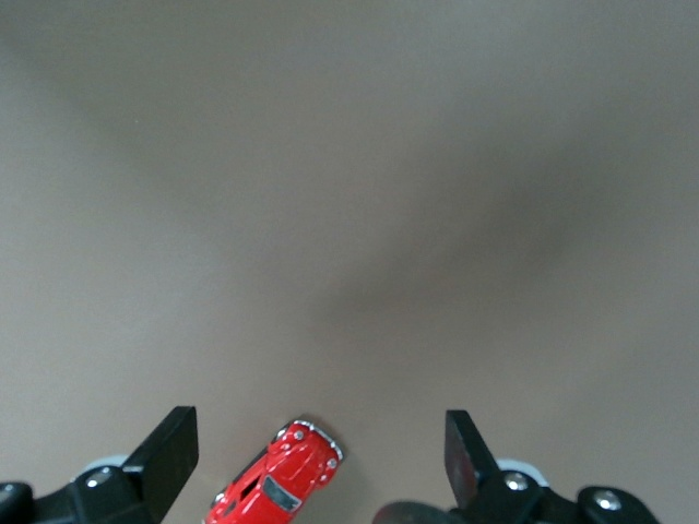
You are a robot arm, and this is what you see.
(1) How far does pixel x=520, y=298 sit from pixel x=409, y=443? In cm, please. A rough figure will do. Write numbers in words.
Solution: Twelve centimetres.
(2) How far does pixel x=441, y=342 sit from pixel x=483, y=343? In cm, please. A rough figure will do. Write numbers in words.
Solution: Three centimetres.
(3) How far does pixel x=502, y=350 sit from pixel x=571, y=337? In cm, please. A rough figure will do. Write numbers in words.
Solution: Four centimetres.
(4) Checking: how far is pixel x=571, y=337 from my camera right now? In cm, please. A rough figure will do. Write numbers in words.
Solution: Twenty-six centimetres.
